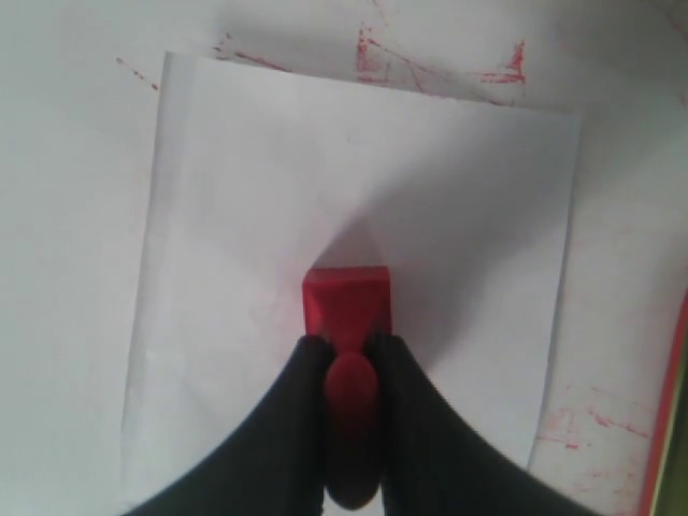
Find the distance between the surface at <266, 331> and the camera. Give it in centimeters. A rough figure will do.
13 centimeters
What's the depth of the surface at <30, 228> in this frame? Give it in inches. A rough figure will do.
5 inches
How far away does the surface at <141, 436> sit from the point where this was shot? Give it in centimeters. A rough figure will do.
14 centimeters
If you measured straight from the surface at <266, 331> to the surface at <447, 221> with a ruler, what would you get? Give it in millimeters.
53 millimeters
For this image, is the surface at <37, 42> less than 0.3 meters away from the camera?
yes
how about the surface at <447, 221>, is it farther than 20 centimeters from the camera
no
